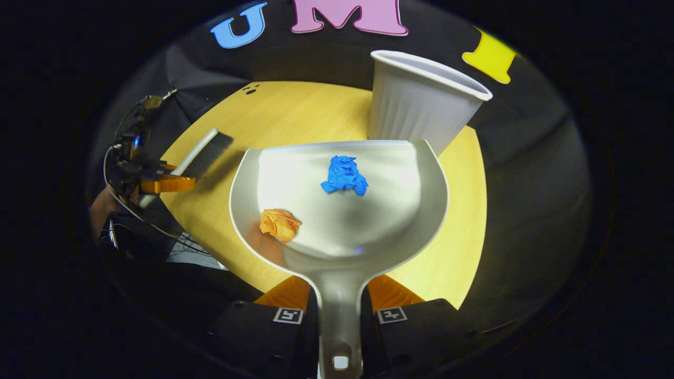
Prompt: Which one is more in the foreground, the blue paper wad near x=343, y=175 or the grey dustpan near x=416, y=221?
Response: grey dustpan

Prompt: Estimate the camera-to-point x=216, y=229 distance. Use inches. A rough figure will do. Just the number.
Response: 8

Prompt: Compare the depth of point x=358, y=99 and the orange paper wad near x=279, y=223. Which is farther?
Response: point x=358, y=99

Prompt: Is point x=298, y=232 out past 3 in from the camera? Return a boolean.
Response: true

